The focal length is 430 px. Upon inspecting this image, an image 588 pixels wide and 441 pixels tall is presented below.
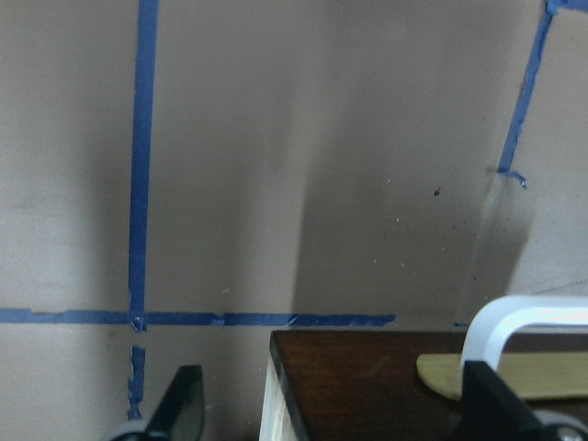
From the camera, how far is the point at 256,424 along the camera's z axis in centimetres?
32.5

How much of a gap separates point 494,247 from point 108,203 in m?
0.273

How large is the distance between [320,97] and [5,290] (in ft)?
0.735

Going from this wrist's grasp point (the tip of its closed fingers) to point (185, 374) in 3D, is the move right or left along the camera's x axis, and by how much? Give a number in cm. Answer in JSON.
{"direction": "left", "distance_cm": 4.8}

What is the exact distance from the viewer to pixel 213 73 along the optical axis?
24.5 centimetres

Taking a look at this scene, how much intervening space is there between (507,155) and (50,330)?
32.9cm

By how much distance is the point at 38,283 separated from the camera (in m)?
0.259

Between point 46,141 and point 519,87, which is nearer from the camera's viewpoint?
point 46,141

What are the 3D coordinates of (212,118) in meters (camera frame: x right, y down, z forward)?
(-0.050, -0.061, 0.252)

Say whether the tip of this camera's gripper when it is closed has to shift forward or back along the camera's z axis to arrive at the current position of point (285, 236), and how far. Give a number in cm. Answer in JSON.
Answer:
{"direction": "forward", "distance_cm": 12.4}

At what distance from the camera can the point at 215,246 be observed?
276mm

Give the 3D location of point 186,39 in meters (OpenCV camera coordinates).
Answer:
(-0.061, -0.102, 0.237)

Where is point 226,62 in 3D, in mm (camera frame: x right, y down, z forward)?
(-40, -92, 245)

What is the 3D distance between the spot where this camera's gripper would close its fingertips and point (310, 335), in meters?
0.032

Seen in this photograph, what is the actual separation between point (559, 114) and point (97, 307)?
1.115 feet

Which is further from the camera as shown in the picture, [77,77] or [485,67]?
[485,67]

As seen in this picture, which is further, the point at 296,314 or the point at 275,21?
the point at 296,314

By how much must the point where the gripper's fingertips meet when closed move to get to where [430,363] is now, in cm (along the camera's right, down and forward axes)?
(4.4, 0.2, 2.0)

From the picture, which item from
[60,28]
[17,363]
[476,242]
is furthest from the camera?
[476,242]

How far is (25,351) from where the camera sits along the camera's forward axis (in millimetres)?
270

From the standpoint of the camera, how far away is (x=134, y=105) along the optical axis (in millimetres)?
241

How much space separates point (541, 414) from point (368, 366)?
0.066 metres

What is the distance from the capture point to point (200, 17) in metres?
0.235

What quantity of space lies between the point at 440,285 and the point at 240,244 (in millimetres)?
156

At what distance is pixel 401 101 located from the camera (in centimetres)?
27.4

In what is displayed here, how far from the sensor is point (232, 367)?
306 mm

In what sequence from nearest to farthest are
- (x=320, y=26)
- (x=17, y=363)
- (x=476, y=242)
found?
(x=320, y=26) < (x=17, y=363) < (x=476, y=242)
